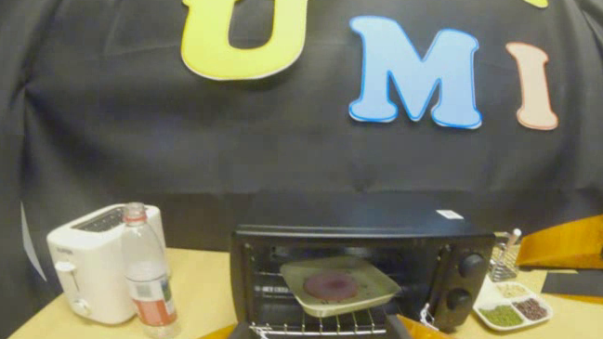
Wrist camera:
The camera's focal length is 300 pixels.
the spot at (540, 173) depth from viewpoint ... 68.9 centimeters.
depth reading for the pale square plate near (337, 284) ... 40.4 centimeters.
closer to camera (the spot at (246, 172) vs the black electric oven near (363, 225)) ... The black electric oven near (363, 225).
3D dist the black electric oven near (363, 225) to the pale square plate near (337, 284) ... 11.7 centimeters.
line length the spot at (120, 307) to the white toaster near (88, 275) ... 9.0 centimeters.
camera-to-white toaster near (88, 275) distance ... 32.3 centimeters.
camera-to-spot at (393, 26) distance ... 65.3 centimeters.
